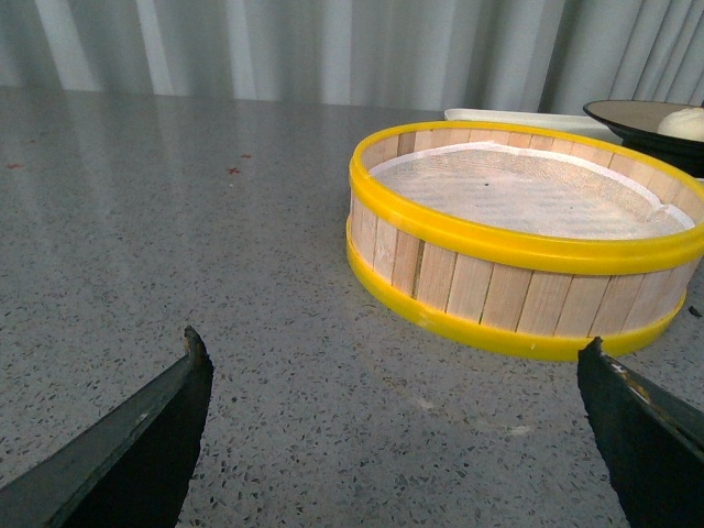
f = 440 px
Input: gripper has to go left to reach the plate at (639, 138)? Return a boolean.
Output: False
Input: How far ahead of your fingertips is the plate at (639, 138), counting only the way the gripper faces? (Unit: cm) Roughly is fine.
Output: Approx. 31 cm.
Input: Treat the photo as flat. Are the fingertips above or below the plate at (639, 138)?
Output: Below.
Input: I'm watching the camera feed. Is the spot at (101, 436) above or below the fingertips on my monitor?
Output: Below.
